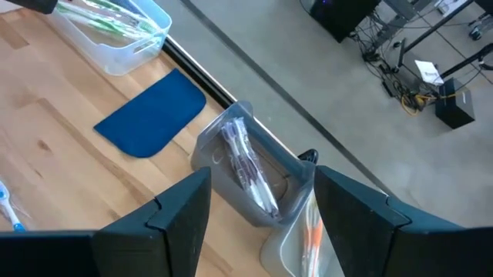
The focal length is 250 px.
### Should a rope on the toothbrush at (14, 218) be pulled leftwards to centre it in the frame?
no

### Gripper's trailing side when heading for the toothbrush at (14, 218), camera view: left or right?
right

